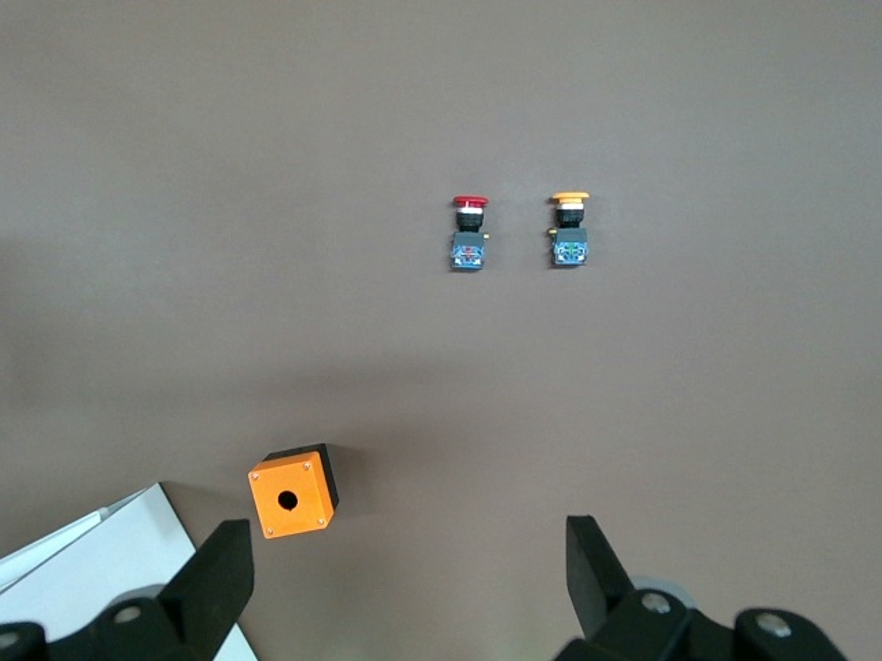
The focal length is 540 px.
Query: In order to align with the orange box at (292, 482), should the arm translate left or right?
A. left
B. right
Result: A
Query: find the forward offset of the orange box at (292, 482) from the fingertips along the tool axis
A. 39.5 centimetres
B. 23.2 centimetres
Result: A
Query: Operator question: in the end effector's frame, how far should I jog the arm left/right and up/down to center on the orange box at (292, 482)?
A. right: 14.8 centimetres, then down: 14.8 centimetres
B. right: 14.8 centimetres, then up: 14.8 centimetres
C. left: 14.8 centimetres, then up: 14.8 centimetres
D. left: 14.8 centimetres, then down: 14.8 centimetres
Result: D
